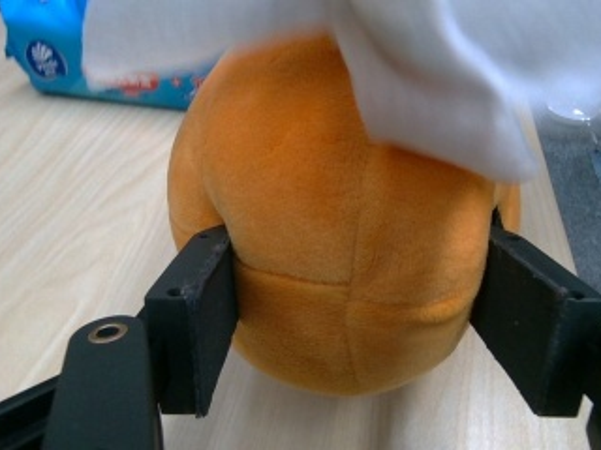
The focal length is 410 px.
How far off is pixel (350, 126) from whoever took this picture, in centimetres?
7.6 centimetres.
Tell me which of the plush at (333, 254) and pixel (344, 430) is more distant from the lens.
Pixel (344, 430).
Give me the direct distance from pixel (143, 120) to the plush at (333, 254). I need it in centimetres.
26.7 centimetres.
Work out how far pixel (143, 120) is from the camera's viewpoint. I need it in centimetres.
30.4 centimetres.
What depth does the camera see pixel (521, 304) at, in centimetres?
8.0 centimetres.
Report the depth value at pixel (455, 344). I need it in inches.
3.6 inches.
